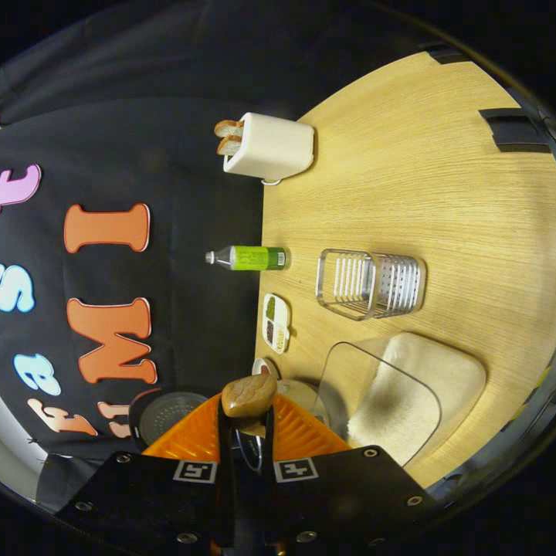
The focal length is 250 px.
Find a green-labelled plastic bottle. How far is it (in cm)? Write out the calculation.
Location: (238, 257)
Edges: (205, 256), (289, 259)
Apparent size = sqrt((289 - 205)^2 + (259 - 256)^2) = 84 px
Physical size: about 19.5 cm
Distance = focal length * physical size / apparent size = 250 * 19.5 / 84 = 58.0 cm
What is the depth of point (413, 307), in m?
0.23
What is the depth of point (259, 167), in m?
0.46
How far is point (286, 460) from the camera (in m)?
0.07
